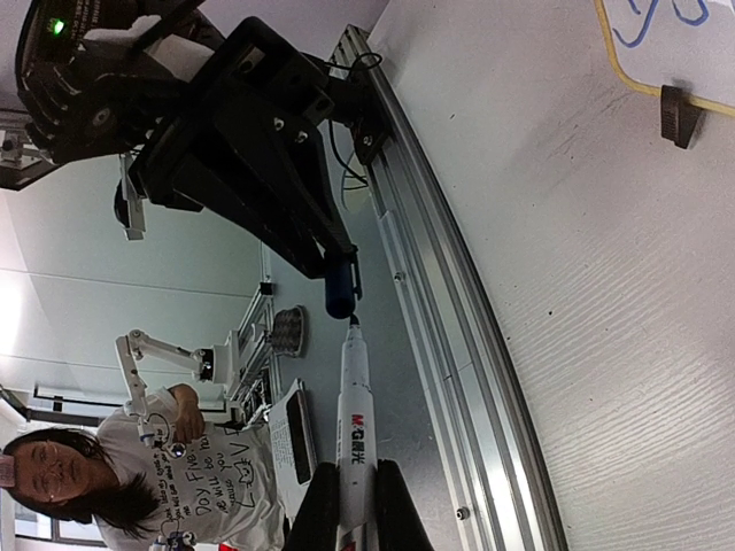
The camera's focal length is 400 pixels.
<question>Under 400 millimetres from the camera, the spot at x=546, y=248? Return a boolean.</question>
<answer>True</answer>
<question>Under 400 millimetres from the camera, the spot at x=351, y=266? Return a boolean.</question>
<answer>True</answer>
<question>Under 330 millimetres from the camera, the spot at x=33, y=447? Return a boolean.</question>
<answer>False</answer>
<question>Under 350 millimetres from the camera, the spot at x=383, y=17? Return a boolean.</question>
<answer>False</answer>
